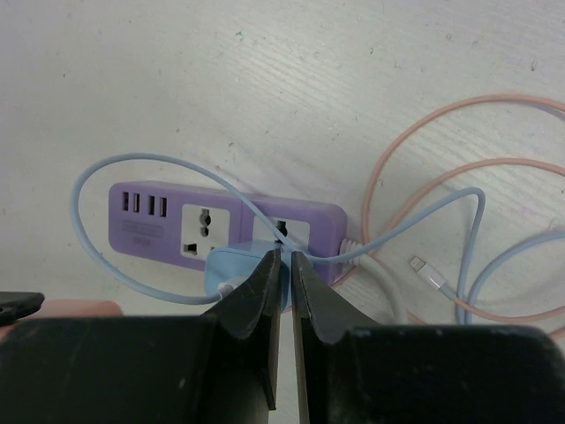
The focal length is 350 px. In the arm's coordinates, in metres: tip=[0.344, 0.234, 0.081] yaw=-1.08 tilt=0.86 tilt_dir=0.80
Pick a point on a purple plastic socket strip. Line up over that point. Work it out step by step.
Purple plastic socket strip: at (158, 234)
Where the gripper would land: (292, 255)
Error right in the picture ≈ -0.104 m
Error up in the picture ≈ 0.001 m
Picture right, in the arm's axes = (cos(yaw), sin(yaw)) = (cos(-1.08), sin(-1.08)) = (0.471, -0.882)
Picture up, in the arm's axes = (-sin(yaw), cos(yaw)) = (0.882, 0.471)
Move = error right * picture right + error up * picture up = -0.104 * (0.471, -0.882) + 0.001 * (0.882, 0.471) = (-0.048, 0.092) m
Target = tip + move = (0.344, 0.234) + (-0.048, 0.092) = (0.296, 0.326) m
Length of the move = sqrt((-0.048)^2 + 0.092^2) = 0.104 m
Lined up before moving (within 0.02 m)? 0.104 >= 0.02, so no
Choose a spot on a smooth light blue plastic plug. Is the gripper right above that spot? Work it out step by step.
Smooth light blue plastic plug: at (225, 265)
Where the gripper would land: (292, 255)
Error right in the picture ≈ -0.031 m
Error up in the picture ≈ -0.006 m
Picture right, in the arm's axes = (cos(yaw), sin(yaw)) = (cos(-1.08), sin(-1.08)) = (0.471, -0.882)
Picture up, in the arm's axes = (-sin(yaw), cos(yaw)) = (0.882, 0.471)
Move = error right * picture right + error up * picture up = -0.031 * (0.471, -0.882) + (-0.006) * (0.882, 0.471) = (-0.020, 0.025) m
Target = tip + move = (0.344, 0.234) + (-0.020, 0.025) = (0.324, 0.259) m
Length of the move = sqrt((-0.020)^2 + 0.025^2) = 0.032 m
Lined up (within 0.02 m)? 0.032 >= 0.02, so no
